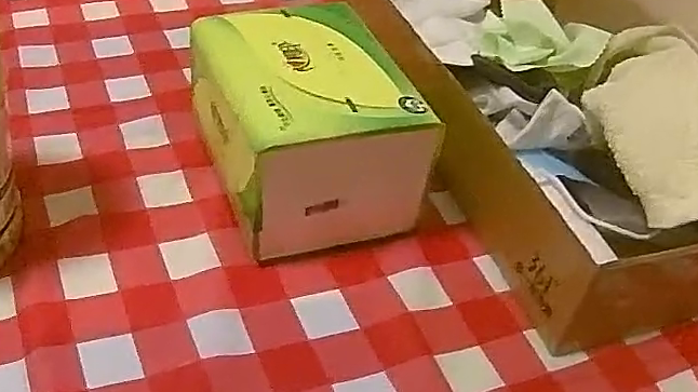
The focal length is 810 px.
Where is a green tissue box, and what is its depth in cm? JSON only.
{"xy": [319, 131], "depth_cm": 37.4}
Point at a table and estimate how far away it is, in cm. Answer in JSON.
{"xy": [173, 374], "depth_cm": 37.0}
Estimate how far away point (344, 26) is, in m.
0.448
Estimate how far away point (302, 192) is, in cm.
39.6
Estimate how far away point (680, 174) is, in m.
0.400
